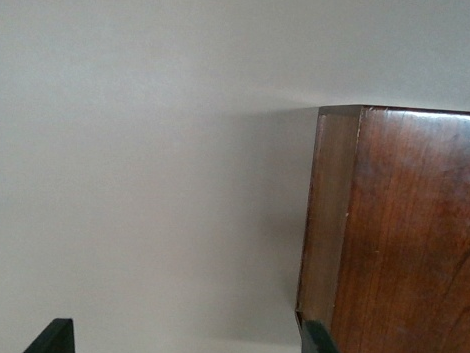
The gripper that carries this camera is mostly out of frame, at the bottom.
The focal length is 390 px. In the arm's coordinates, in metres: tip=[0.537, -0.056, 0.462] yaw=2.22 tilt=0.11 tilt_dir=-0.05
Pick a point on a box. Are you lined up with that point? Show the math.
Box: at (418, 270)
Where the gripper would land: (226, 182)
Error right in the image ≈ 0.215 m
Error up in the image ≈ -0.068 m
Image right, in the arm's axes = (cos(yaw), sin(yaw)) = (cos(2.22), sin(2.22)) = (-0.605, 0.797)
Image up, in the arm's axes = (-sin(yaw), cos(yaw)) = (-0.797, -0.605)
Move = error right · image right + error up · image up = 0.215 · (-0.605, 0.797) + (-0.068) · (-0.797, -0.605) = (-0.076, 0.212) m
New position = tip + move = (0.537, -0.056) + (-0.076, 0.212) = (0.461, 0.156) m
Length of the move = √((-0.076)² + 0.212²) = 0.225 m
Lined up (within 0.02 m)? 0.225 ≥ 0.02, so no
